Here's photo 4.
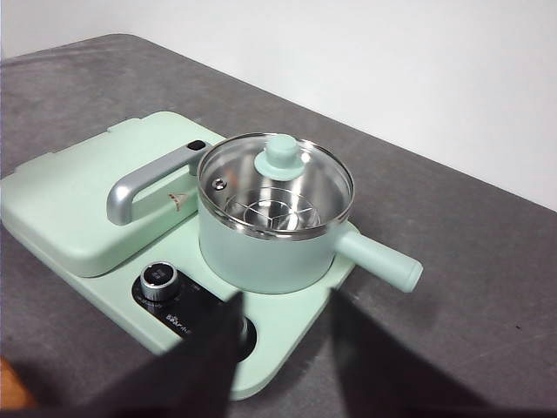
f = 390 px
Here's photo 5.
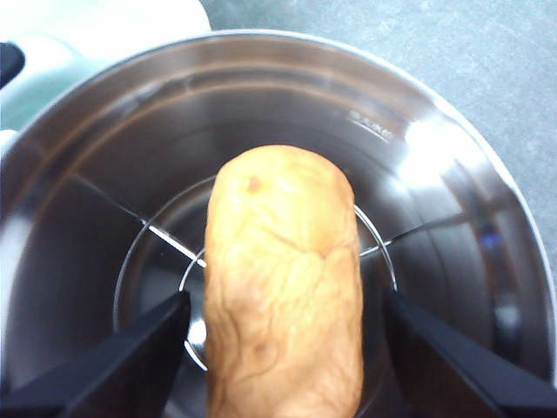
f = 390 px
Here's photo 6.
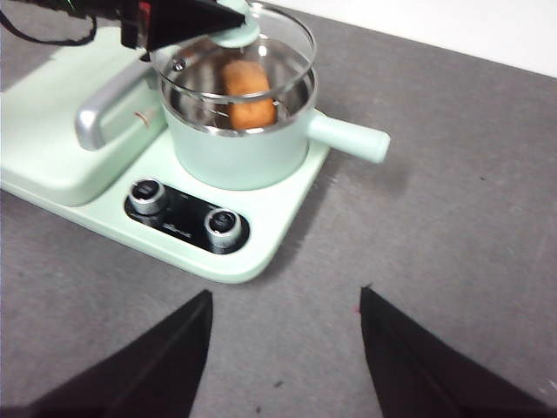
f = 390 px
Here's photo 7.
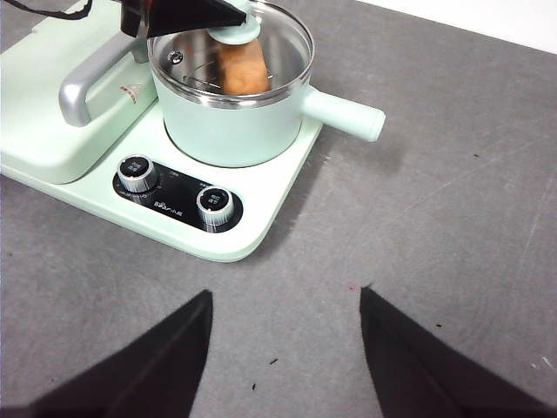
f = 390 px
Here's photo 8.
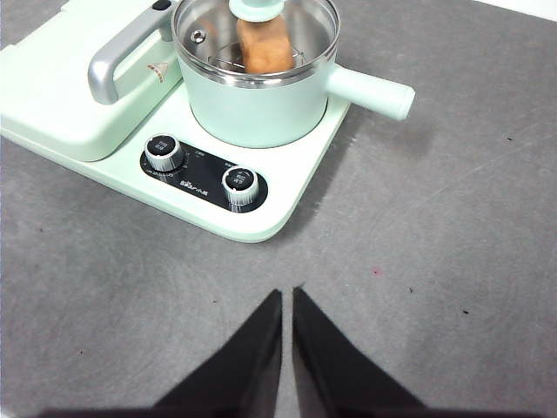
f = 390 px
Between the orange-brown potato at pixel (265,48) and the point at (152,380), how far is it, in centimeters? ~31.2 cm
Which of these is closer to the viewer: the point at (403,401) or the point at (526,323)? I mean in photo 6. The point at (403,401)
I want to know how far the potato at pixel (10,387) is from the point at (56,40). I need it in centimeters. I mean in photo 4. ~101.2 cm
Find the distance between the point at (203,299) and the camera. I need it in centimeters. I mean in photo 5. ~15.8 cm
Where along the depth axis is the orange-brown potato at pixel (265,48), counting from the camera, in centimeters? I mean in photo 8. ~36.4 cm
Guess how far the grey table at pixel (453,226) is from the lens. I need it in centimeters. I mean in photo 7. ~44.9 cm
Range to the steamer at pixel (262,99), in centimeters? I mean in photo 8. ~34.5 cm
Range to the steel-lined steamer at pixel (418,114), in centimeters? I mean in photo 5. ~11.2 cm
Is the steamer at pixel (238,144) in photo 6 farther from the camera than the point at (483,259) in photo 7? No
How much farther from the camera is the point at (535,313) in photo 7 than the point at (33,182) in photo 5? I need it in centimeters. 29.0 cm
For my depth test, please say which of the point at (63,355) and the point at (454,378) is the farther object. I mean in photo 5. The point at (63,355)
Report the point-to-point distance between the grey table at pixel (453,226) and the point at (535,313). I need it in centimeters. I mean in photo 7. ~11.6 cm
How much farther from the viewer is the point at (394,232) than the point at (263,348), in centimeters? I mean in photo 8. ~33.5 cm
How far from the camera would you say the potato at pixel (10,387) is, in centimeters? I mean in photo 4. ~30.3 cm
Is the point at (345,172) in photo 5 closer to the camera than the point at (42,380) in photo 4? Yes
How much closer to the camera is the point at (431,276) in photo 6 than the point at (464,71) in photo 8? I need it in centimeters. 12.9 cm
